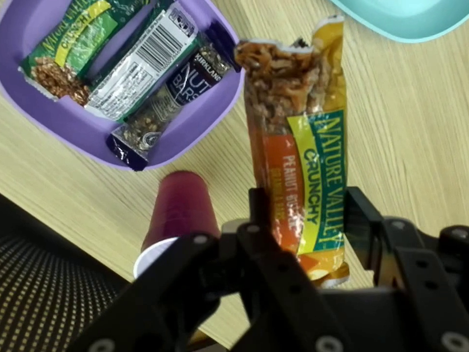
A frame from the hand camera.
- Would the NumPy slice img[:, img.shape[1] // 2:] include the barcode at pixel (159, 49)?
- no
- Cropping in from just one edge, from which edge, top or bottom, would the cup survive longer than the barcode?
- top
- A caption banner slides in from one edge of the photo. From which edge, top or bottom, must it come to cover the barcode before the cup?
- top
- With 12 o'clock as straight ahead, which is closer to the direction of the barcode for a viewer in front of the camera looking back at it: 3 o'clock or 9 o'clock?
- 3 o'clock
